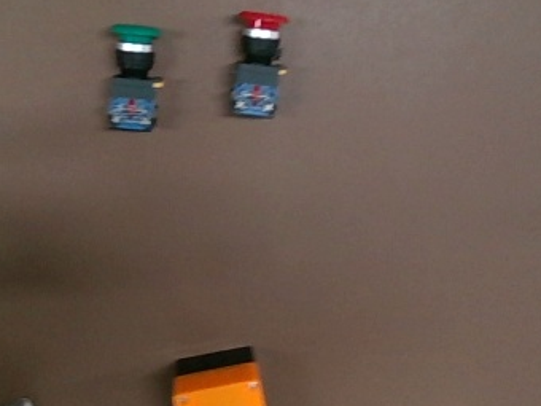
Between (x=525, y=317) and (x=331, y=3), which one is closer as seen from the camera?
(x=331, y=3)

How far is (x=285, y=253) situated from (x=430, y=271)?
135mm

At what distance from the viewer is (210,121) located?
51.2cm

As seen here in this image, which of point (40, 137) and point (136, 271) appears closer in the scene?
point (40, 137)

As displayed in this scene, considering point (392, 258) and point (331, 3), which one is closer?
point (331, 3)

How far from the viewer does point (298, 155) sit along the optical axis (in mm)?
525

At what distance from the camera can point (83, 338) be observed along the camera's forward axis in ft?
1.781

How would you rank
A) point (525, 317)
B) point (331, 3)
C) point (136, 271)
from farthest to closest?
point (525, 317) → point (136, 271) → point (331, 3)

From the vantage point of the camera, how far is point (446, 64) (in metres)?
0.520

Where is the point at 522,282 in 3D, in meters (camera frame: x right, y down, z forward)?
(0.235, 0.075, 0.574)

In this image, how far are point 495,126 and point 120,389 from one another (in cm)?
40.9

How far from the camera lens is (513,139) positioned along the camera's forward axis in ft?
1.775

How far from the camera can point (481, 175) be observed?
54.6cm

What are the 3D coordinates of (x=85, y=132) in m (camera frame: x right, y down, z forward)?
(-0.151, -0.057, 0.503)

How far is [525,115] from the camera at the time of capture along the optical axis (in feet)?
1.762

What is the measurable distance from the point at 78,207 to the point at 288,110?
0.194 meters

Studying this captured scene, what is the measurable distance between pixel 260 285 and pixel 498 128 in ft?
0.814

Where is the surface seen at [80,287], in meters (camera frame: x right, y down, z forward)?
(-0.166, 0.074, 0.531)

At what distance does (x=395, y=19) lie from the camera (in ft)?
1.666

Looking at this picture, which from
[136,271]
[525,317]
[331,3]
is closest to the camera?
[331,3]

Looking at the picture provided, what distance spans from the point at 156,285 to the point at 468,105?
1.017ft

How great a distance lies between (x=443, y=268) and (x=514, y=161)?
11.3cm

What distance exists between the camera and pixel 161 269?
53.6 centimetres
